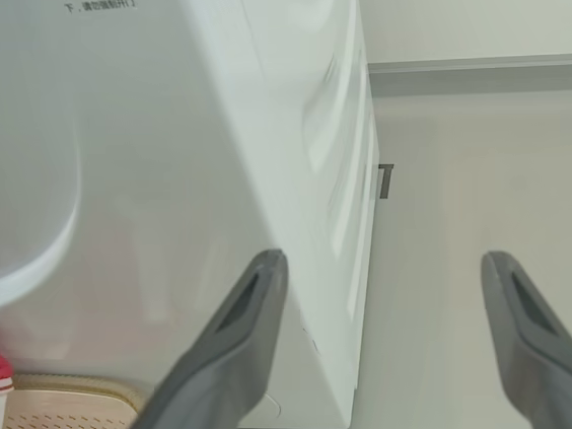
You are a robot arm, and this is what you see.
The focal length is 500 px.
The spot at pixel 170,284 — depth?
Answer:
Around 32.2 cm.
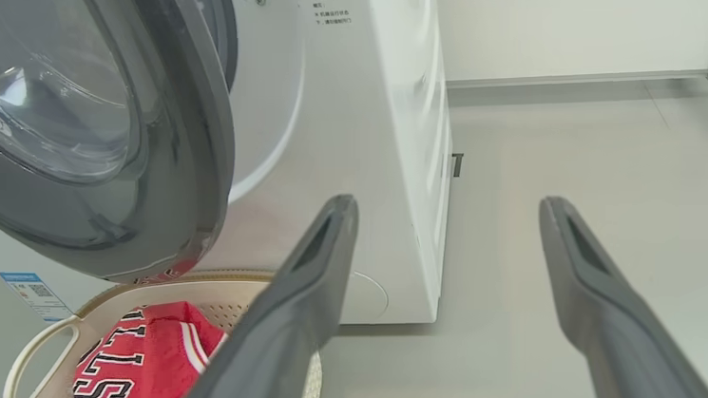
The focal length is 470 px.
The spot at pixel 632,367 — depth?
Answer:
Around 6.2 cm.
